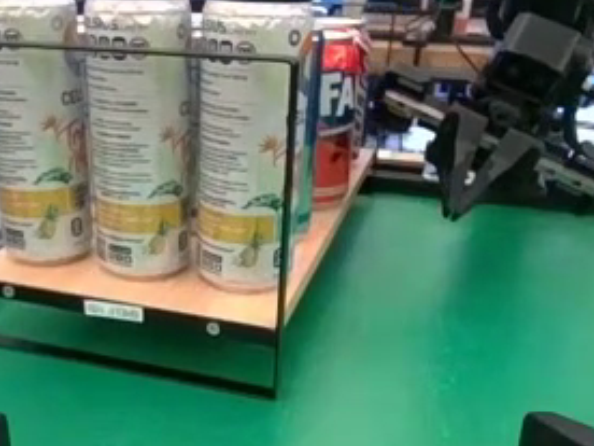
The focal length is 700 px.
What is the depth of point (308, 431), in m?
0.37
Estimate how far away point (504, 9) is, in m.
0.51
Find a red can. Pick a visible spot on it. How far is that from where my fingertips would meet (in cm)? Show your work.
Where the fingertips would meet: at (267, 444), depth ≈ 11.0 cm
Red can: at (341, 67), depth ≈ 49.5 cm
Forward = object depth − fingertip depth = 49.5 − 11.0 = 38.5 cm
Right of the fingertips ≈ 8.8 cm
Down from the fingertips ≈ -20.0 cm
Distance = √(forward² + right² + down²) = √(38.5² + 8.8² + (-20.0)²) = 44.3 cm
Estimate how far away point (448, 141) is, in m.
0.52
